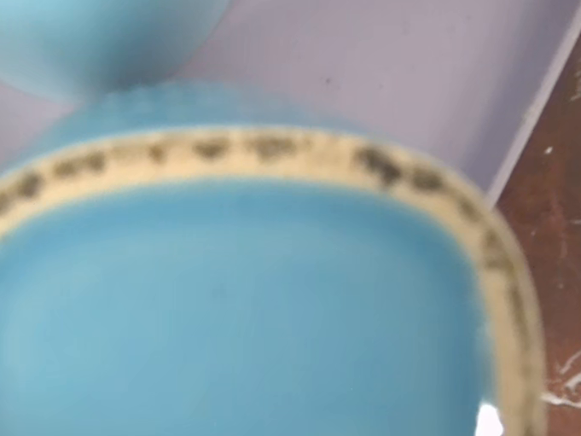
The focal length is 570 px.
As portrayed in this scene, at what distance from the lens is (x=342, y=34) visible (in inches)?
6.00

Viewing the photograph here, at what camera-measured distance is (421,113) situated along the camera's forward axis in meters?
0.16

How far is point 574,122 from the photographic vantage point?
0.17 meters

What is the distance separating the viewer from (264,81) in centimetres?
14.8

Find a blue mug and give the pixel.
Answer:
[216,428]

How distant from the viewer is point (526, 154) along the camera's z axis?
166mm

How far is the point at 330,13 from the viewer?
152 mm

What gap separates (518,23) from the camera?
0.527 ft

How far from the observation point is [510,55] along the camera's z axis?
0.525ft
